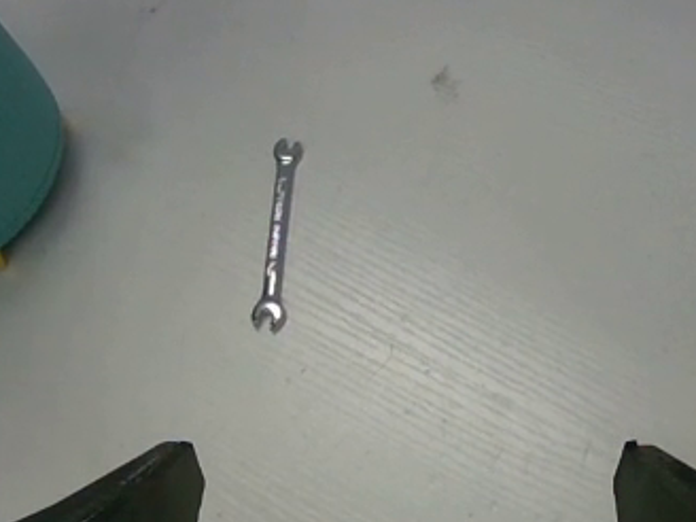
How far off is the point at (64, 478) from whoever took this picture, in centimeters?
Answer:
38.7 centimeters, roughly.
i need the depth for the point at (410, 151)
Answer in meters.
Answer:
It's roughly 0.429 meters from the lens.
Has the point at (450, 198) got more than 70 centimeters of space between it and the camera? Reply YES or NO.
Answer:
NO
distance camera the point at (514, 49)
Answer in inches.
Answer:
I'd say 17.5 inches.
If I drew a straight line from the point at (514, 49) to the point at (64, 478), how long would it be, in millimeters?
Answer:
They're about 309 millimeters apart.
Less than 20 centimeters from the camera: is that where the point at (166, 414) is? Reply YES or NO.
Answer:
NO
